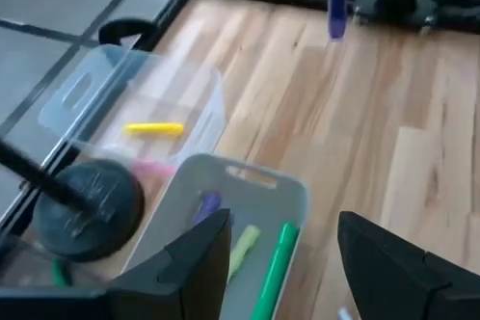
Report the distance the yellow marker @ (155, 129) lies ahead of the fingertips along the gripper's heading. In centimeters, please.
around 33.0cm
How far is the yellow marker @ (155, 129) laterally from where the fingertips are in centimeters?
left: 15.9cm
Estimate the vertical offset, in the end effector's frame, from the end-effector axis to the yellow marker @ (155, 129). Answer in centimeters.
down: 3.6cm
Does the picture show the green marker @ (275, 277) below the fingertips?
yes
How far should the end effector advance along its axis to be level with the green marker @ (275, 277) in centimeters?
around 16.6cm
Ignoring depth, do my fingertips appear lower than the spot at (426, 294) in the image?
no
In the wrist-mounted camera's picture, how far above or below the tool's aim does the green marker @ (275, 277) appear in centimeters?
down: 15.3cm
